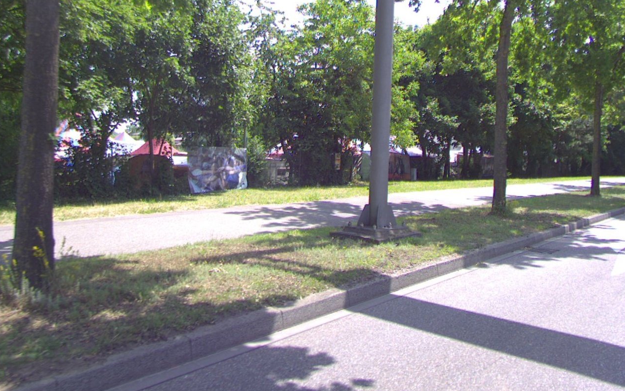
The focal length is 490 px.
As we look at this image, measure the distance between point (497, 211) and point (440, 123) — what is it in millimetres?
20099

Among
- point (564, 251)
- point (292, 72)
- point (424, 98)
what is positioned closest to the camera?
point (564, 251)

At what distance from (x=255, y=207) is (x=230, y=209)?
639mm

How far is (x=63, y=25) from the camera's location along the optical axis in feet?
13.2

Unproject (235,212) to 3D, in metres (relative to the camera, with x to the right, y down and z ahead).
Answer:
(-1.68, 0.37, 10.60)

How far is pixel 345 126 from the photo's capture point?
23.2m

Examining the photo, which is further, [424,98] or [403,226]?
[424,98]

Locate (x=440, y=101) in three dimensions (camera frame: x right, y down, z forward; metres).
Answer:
(8.50, -6.11, 33.61)

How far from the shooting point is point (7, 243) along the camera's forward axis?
6.48 m

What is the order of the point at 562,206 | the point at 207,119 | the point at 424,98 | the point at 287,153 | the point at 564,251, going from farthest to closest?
the point at 424,98 → the point at 287,153 → the point at 207,119 → the point at 562,206 → the point at 564,251

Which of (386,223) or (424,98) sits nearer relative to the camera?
(386,223)

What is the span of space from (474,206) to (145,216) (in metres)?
8.85

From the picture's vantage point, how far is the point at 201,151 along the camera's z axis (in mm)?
18347

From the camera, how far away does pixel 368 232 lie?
841 centimetres

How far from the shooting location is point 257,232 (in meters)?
8.57

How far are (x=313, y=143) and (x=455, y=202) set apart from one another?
34.8 ft

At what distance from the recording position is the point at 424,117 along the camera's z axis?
31526 millimetres

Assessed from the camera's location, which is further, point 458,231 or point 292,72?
point 292,72

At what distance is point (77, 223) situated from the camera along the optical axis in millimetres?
8255

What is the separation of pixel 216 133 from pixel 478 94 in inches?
840

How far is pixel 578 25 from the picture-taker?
46.3 ft

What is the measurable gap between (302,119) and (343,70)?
4323 mm

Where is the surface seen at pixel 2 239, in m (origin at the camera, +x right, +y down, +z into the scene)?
(-4.49, 0.63, 6.74)
